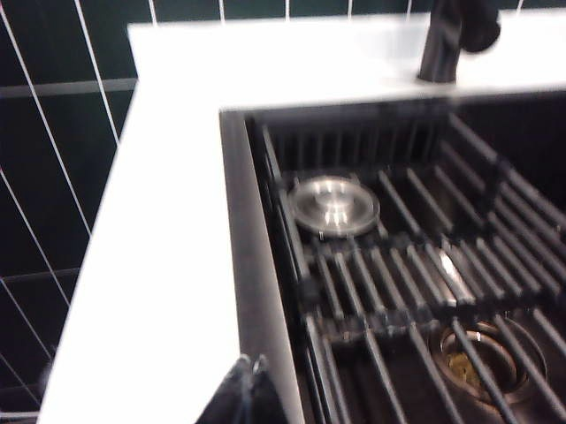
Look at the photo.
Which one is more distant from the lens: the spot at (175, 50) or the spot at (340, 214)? spot at (175, 50)
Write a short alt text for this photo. A dark kitchen sink with a metal rack in it, set in a white countertop against dark tiles.
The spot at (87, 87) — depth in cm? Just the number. 48.2
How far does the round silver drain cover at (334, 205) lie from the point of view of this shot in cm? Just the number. 36.5
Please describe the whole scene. A dark sink is set into a bright white countertop, with a dark faucet behind it and dark green tiles with pale grout lines around it. A metal rack of parallel bars lies across the sink, with a round shiny metal piece near the back and a round metal drain visible below the bars. The tip of a dark gripper shows at the bottom edge, and the picture is slightly blurry.
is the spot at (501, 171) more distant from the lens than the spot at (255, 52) nope
